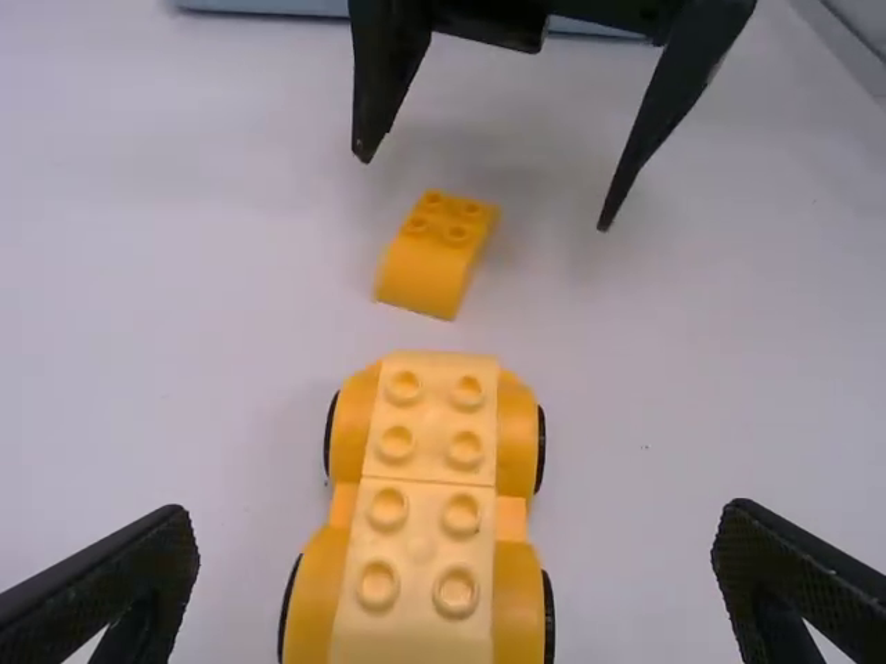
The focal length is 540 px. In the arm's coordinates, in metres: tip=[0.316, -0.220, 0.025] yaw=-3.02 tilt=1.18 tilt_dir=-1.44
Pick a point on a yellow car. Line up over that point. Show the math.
Yellow car: pixel (427, 477)
Where the gripper would land: (459, 576)
Offset right in the image: about -0.008 m
Offset up in the image: about 0.022 m
Image right, in the arm's axes = (cos(yaw), sin(yaw)) = (cos(-3.02), sin(-3.02)) = (-0.993, -0.121)
Image up, in the arm's axes = (-sin(yaw), cos(yaw)) = (0.121, -0.993)
Move = offset right * image right + offset up * image up = -0.008 * (-0.993, -0.121) + 0.022 * (0.121, -0.993) = (0.011, -0.021) m
New position = tip + move = (0.316, -0.220) + (0.011, -0.021) = (0.327, -0.241) m
Distance to move = sqrt(0.011^2 + (-0.021)^2) = 0.024 m
Lined up before the move (within 0.02 m)? 0.024 >= 0.02, so no
